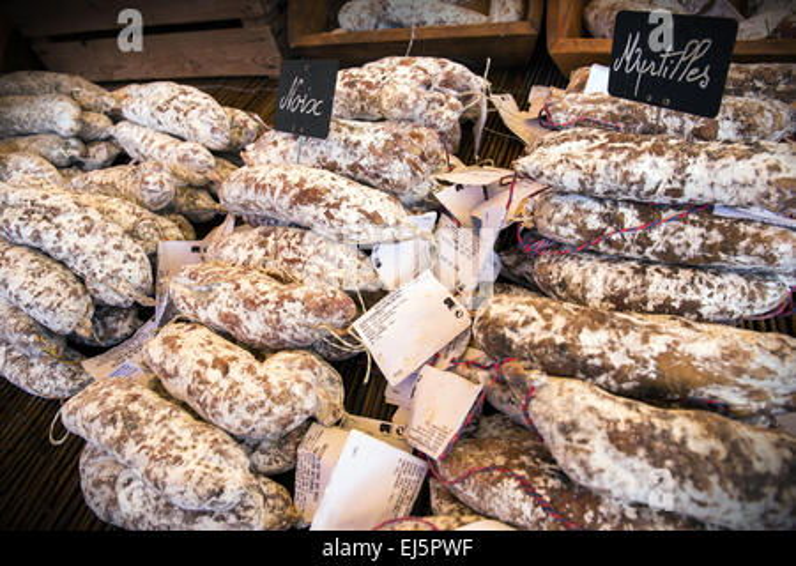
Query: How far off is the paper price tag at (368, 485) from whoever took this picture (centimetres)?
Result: 37.0 cm.
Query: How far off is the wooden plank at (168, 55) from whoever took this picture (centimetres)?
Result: 73.5 cm.
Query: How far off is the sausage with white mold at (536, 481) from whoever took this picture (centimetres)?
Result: 34.3 cm.
